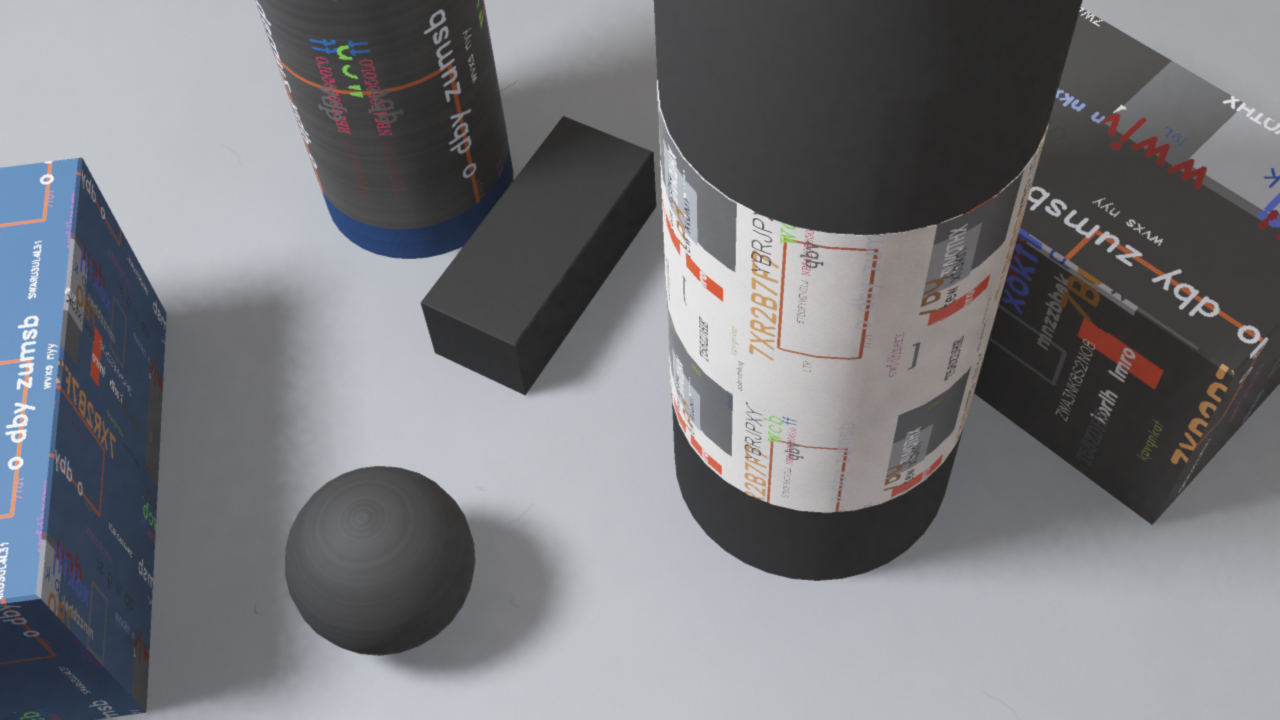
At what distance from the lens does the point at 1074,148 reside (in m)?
0.375

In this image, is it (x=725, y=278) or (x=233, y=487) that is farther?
(x=233, y=487)

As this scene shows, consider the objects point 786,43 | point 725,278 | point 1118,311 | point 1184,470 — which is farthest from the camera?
point 1184,470

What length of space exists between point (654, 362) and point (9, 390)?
17.4cm

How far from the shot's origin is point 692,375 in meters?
0.345

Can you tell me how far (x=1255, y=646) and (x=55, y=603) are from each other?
0.956ft

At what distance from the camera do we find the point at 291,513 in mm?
415

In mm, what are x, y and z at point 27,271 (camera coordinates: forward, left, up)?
(371, 152, 22)

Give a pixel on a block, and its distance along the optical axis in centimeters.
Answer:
(541, 254), 42.6 centimeters

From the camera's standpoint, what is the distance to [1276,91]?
1.583 ft

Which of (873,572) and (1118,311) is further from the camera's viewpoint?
(873,572)

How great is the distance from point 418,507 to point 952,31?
0.614 ft

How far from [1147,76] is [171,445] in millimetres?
285

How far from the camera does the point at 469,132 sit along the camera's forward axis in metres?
0.428

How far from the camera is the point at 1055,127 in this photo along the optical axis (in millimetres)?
379

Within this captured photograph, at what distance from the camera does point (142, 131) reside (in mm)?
494

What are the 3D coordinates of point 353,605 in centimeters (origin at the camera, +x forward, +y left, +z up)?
(35.8, 6.8, -5.8)

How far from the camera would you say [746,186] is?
0.888ft
